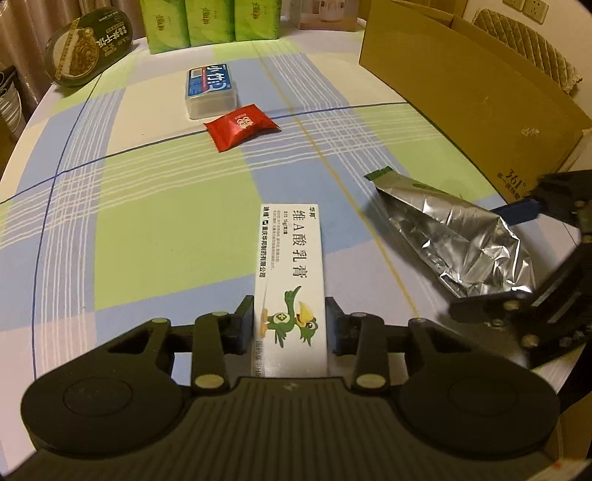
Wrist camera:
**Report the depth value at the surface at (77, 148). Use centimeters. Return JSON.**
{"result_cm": 24.2}

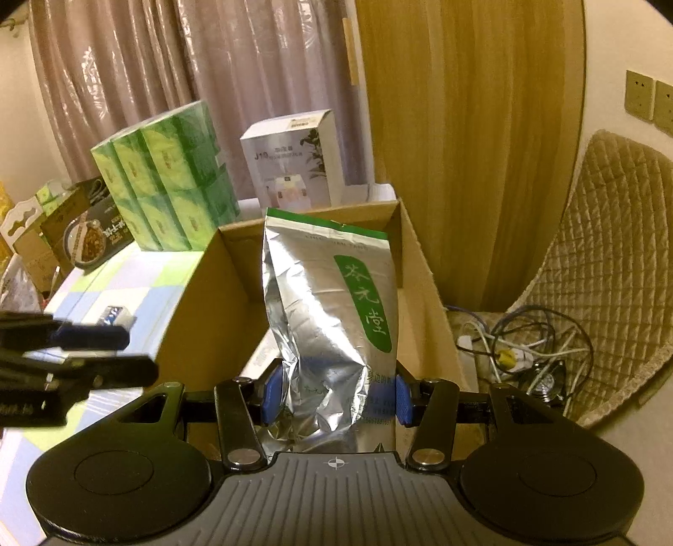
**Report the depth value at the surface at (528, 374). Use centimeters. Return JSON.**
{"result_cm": 53.5}

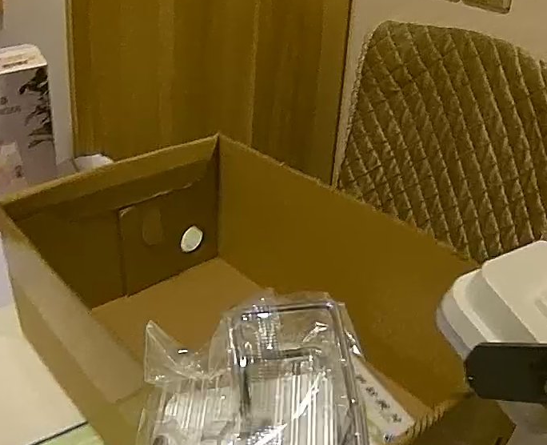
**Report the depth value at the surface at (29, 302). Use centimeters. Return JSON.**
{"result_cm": 39.9}

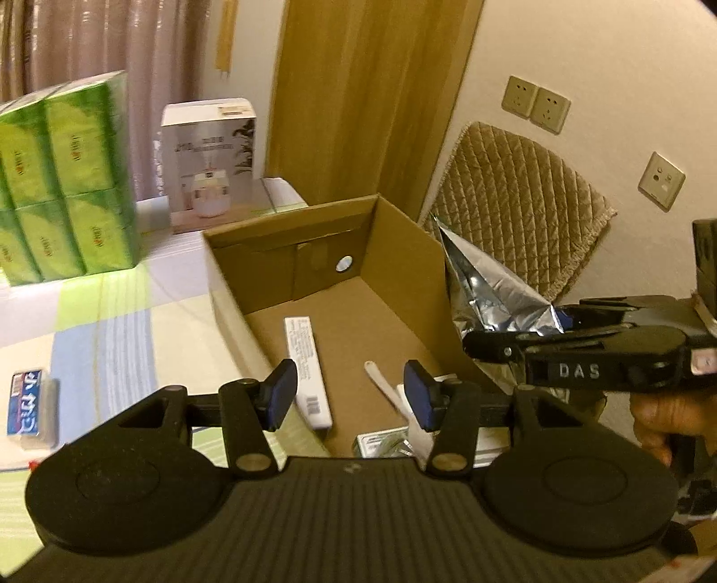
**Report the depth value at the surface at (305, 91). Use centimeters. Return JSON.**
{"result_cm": 54.9}

